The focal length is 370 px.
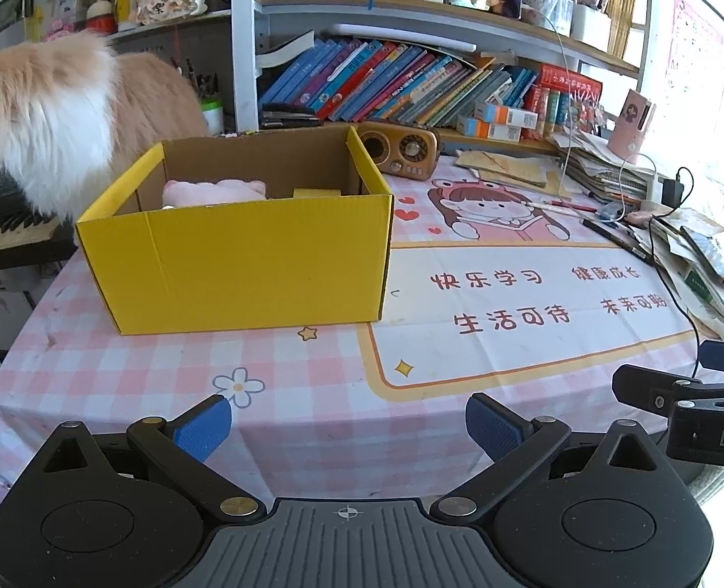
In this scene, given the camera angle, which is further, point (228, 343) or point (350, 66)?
point (350, 66)

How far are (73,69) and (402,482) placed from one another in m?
0.50

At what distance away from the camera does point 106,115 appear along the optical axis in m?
0.30

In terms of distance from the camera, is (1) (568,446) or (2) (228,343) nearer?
(1) (568,446)

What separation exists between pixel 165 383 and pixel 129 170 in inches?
8.22

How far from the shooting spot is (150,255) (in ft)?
0.79

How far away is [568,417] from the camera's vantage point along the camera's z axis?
0.28 meters

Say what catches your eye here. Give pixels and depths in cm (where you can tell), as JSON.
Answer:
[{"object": "open yellow cardboard box", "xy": [248, 258], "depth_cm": 25.8}, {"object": "small yellow block", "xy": [316, 193]}]

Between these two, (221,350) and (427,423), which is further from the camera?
(221,350)

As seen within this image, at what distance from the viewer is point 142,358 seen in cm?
26.7

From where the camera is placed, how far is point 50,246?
406 millimetres

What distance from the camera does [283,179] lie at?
432 millimetres

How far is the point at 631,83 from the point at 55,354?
4.580ft

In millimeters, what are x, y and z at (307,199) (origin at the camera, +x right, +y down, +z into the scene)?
(-36, -62, 238)

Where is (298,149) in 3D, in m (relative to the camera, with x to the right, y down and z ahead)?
(-0.074, -0.171, 0.410)

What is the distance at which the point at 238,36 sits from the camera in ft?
1.74

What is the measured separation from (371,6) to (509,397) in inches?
25.69

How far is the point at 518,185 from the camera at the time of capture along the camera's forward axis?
627mm
